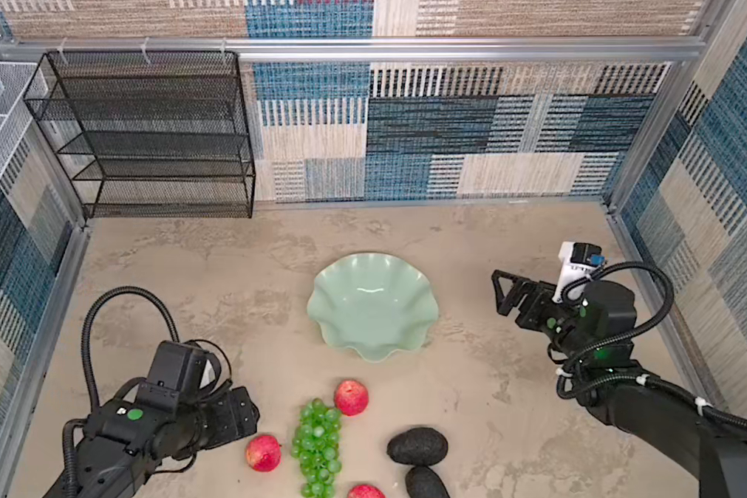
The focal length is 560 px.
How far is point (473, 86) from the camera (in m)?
1.064
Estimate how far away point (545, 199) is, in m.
1.271
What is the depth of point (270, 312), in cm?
106.0
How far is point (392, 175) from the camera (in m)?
1.223
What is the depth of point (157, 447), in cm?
57.5
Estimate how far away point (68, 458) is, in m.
0.513
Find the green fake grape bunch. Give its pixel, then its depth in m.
(317, 443), 0.851 m
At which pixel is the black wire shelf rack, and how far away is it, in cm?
(137, 134), 112.9 cm
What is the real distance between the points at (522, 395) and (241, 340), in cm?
49.9
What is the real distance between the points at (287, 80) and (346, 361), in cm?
52.6
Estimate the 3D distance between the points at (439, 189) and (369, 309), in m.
0.374
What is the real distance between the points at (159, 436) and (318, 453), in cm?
33.7
